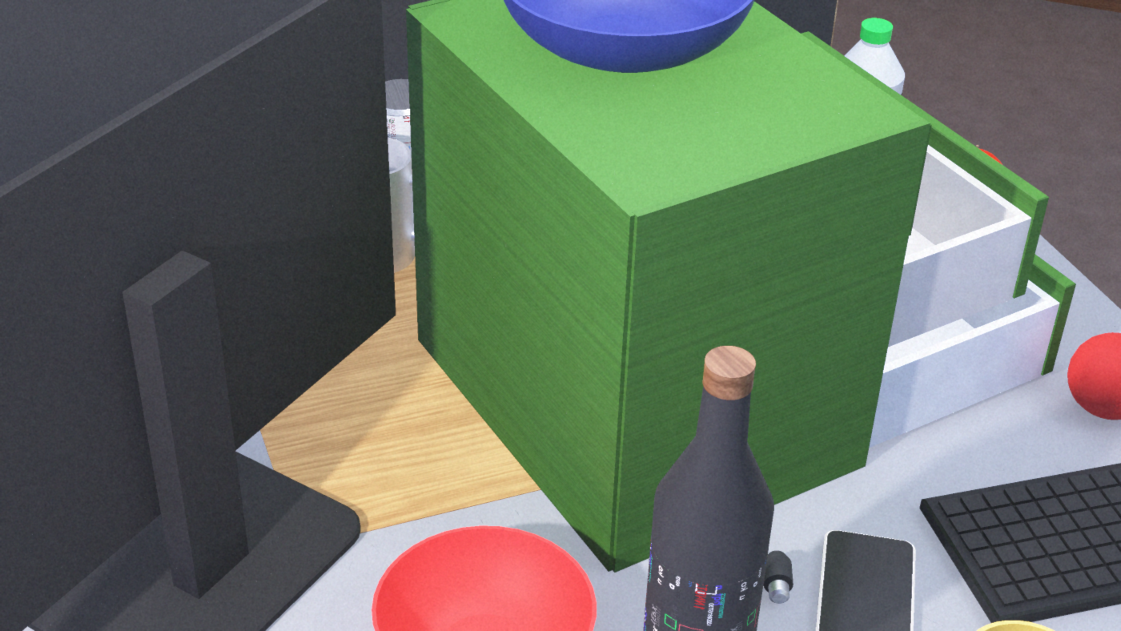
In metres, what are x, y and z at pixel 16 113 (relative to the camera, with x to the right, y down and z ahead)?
(-0.535, -0.199, 1.612)

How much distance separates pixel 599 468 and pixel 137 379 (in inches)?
13.23

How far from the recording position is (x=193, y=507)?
1148 millimetres

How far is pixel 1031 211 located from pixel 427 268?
0.49 metres

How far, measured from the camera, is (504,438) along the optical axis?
1344mm

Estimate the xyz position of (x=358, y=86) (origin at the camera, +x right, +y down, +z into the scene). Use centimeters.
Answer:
(-14.7, -16.6, 118.9)

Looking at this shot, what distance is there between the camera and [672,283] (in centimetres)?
109.3

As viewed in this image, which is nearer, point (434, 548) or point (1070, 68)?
point (434, 548)

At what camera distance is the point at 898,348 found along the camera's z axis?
4.753 ft

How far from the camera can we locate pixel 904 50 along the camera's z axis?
3.82m

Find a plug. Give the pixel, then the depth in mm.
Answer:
[778,576], 1216 mm

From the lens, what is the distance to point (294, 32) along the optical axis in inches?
43.39

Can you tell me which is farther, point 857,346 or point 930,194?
point 930,194

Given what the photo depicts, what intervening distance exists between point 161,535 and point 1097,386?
2.509ft

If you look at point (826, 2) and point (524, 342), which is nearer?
point (524, 342)

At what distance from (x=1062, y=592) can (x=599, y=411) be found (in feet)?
1.23

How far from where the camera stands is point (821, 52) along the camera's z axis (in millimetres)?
1219

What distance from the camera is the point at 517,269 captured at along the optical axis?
48.03 inches
